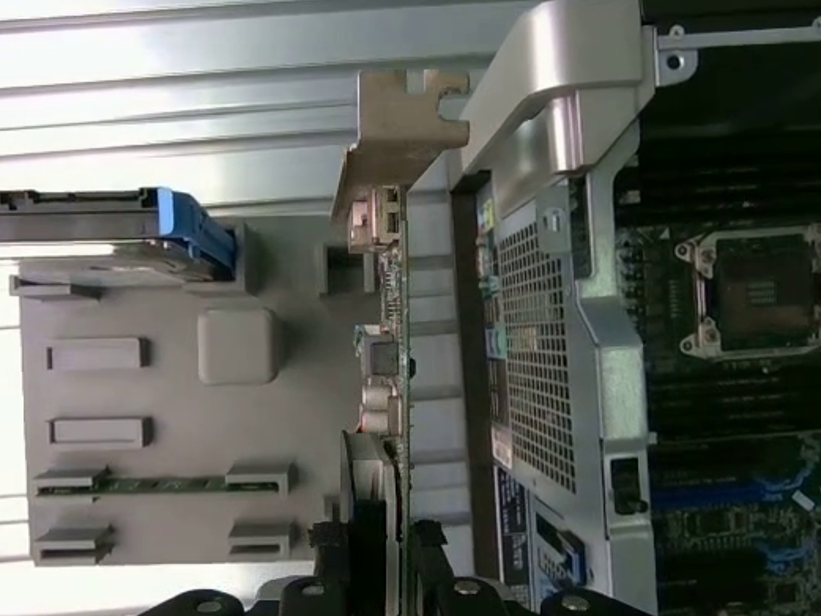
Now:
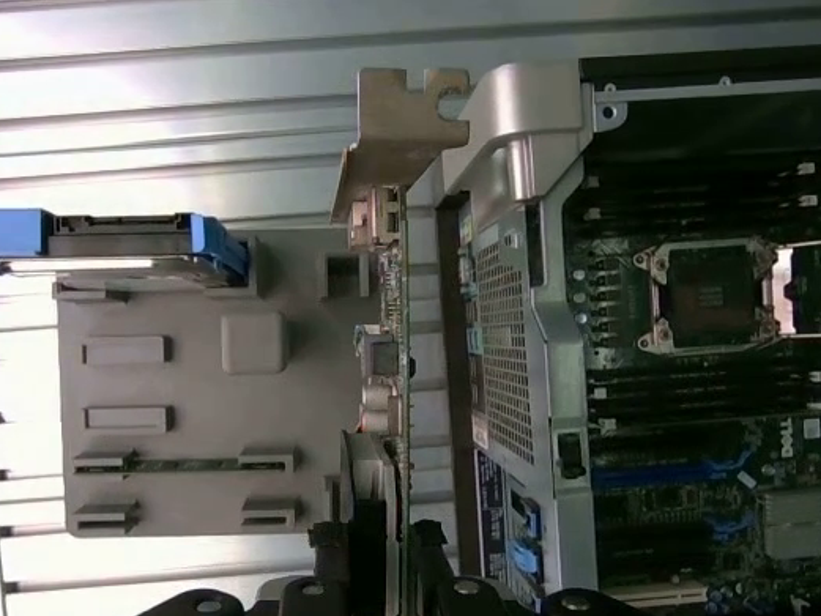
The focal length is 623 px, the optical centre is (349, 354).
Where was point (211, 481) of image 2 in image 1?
[195, 502]
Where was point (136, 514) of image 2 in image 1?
[110, 539]
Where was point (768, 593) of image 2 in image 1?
out of view
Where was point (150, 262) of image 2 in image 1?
[111, 248]
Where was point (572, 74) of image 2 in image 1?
[631, 14]
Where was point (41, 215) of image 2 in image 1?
out of view
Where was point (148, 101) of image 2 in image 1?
[130, 71]
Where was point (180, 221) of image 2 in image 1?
[146, 197]
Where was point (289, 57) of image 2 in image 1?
[283, 21]
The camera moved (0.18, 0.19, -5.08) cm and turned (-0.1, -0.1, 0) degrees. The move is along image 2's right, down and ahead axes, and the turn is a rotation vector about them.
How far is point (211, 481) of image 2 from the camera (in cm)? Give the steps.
Same point in image 1: (195, 502)
Lens distortion: small
Corrected for the turn = (195, 502) rotated by (0.1, 0.1, 0) degrees = (196, 501)
Parallax in y = 501 - 481 = 20 px
Pixels from centre = 501 - 354 = 147 px
Depth = (focal length * move down - pixels from centre * move ahead) / parallax = (623 * 0.19 - 147 * (-5.08)) / 20 = (118.37 - (-746.76)) / 20 = 865.13 / 20 = 43.3 cm
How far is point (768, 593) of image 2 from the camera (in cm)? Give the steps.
Same point in image 1: out of view, so can't triangulate
Depth by eye ≈ 42.3 cm
